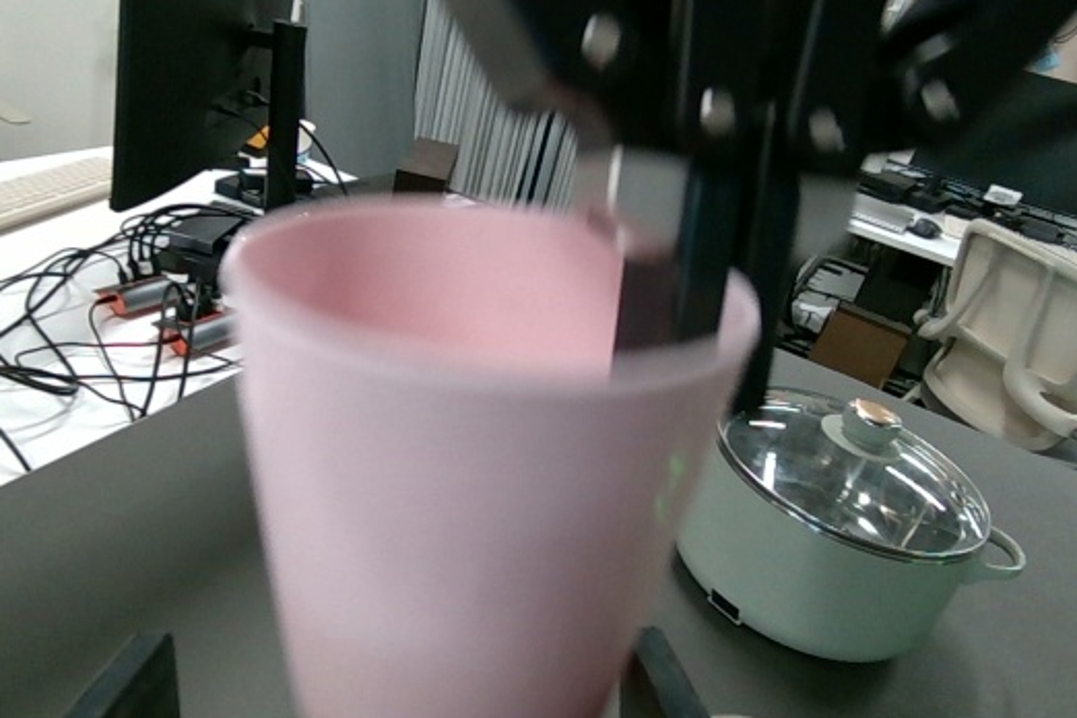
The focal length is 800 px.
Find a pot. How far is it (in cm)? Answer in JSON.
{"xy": [836, 533], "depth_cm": 61.1}
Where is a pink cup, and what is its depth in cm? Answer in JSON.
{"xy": [473, 496], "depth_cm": 9.9}
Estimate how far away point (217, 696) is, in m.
0.55
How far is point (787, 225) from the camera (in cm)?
14.0
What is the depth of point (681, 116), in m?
0.13
